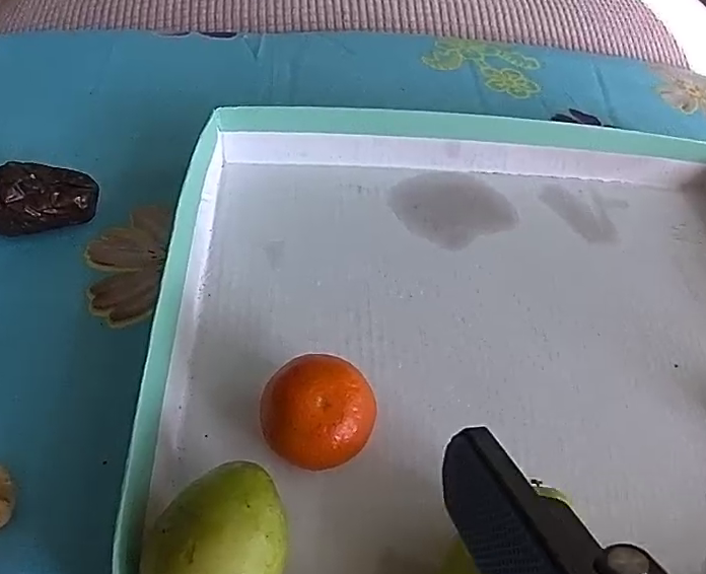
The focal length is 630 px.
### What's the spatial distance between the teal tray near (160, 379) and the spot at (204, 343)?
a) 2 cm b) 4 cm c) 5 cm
b

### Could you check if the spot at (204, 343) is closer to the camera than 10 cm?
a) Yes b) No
b

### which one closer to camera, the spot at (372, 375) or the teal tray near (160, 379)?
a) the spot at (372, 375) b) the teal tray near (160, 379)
b

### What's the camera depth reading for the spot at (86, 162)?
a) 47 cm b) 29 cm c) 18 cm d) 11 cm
b

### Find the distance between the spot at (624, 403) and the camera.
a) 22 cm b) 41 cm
a

